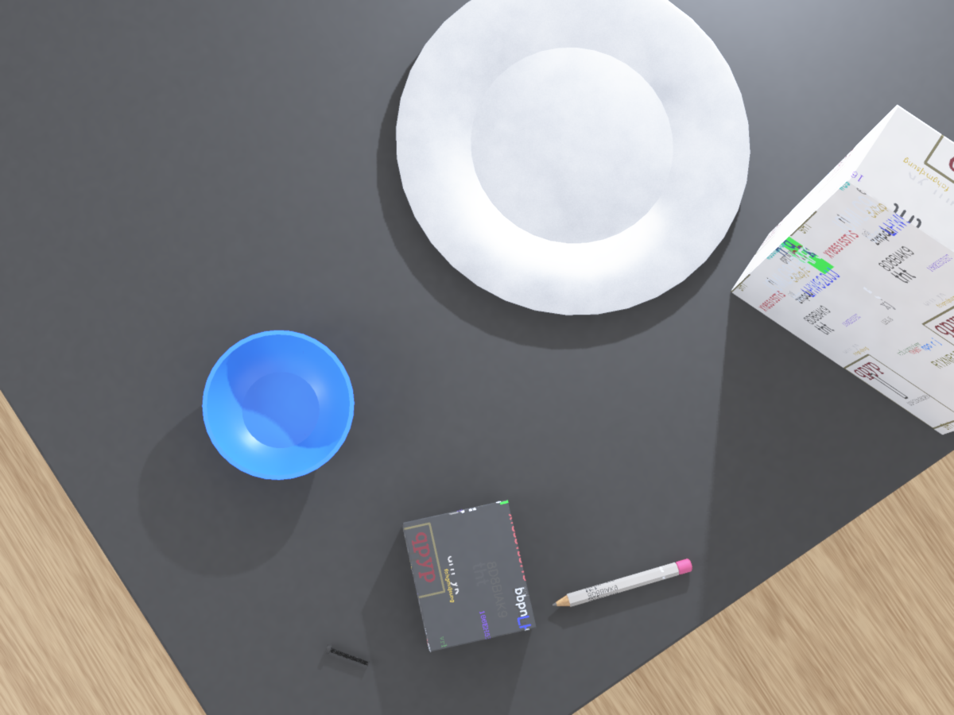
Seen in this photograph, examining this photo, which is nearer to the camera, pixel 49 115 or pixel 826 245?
pixel 826 245

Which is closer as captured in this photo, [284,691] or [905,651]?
[284,691]

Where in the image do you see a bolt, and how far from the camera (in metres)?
(345,655), 1.172 metres

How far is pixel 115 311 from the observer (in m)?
1.206

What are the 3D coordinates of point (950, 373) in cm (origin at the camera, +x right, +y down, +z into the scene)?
(31.3, 1.1, 110.3)

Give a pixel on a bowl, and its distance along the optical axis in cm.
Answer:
[278,404], 119.8 cm

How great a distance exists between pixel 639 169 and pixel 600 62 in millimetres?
88

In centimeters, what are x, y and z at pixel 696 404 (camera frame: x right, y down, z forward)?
(16.0, 3.5, 122.1)

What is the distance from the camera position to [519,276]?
1216mm

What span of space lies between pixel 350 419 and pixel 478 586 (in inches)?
5.79

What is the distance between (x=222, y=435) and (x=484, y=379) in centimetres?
19.3

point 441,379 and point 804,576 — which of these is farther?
point 804,576

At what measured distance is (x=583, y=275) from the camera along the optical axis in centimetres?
122.0

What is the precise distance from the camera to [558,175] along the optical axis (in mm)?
1238

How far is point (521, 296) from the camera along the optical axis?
3.972ft

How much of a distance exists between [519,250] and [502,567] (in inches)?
9.19

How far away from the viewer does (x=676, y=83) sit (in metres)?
1.250

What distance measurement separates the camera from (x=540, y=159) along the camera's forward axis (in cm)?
124.0

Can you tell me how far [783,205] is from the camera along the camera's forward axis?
1.249 metres
